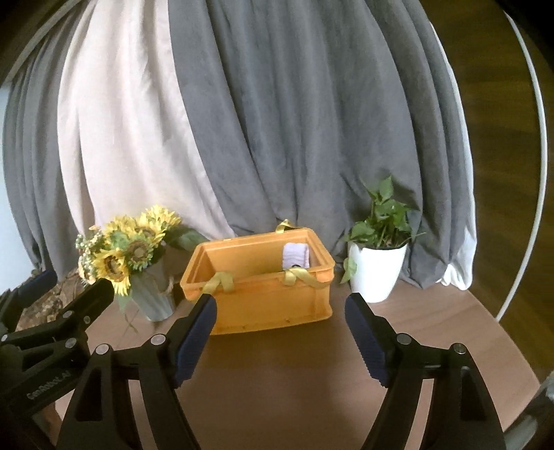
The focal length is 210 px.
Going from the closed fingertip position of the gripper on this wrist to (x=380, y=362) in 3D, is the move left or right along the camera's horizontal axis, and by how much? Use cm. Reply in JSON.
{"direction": "right", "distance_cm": 3.6}

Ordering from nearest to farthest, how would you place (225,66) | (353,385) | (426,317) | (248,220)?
(353,385) < (225,66) < (426,317) < (248,220)

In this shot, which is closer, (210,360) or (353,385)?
(353,385)

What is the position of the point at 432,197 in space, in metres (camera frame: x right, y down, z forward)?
(0.345, -0.093, 0.392)

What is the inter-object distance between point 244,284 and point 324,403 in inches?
9.73

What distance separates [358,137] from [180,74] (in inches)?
18.61

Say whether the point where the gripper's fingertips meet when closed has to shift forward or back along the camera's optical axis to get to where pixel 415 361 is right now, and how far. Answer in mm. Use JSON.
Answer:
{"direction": "back", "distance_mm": 72}

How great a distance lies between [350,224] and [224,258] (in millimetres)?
367

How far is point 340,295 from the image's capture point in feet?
1.643

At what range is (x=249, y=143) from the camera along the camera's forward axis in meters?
0.446

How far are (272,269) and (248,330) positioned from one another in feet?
0.616

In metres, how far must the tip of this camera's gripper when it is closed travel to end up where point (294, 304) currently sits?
0.297

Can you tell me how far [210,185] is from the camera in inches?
21.64

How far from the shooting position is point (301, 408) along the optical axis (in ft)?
0.839

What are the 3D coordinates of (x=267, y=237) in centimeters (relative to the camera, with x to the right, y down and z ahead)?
(-3.2, -0.2, 52.4)

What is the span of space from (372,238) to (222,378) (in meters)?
0.389

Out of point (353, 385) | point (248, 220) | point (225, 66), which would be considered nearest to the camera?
point (353, 385)

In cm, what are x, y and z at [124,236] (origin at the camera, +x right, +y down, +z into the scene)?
(-30.7, -0.3, 33.7)

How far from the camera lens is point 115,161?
0.399m

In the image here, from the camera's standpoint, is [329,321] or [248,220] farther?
[248,220]

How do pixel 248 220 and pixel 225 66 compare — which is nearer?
pixel 225 66

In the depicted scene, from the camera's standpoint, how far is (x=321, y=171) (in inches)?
17.17

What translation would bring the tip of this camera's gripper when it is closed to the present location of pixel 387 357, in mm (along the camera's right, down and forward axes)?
(38, 7, -67)

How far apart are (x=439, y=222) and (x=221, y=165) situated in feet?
1.699

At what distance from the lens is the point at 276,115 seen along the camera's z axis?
0.421 m

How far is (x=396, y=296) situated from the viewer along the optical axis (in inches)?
18.38

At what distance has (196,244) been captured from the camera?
1.644 ft
